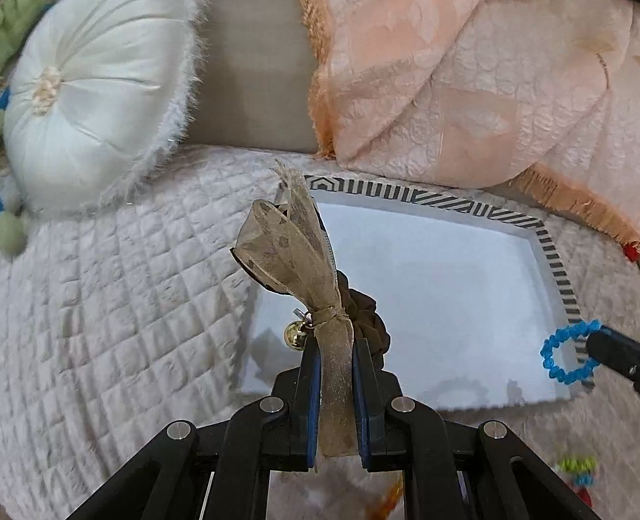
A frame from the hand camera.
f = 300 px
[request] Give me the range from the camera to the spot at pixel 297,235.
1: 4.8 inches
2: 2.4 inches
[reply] 1
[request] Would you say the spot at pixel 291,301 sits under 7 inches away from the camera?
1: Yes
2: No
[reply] 2
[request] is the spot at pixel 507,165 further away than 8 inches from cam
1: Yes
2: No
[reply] 1
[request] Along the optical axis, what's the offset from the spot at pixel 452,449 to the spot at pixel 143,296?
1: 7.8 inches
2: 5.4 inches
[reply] 1
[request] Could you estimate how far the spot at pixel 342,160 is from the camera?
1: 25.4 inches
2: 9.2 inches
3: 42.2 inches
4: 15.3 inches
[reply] 4
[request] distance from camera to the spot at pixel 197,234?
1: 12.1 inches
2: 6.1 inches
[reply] 1
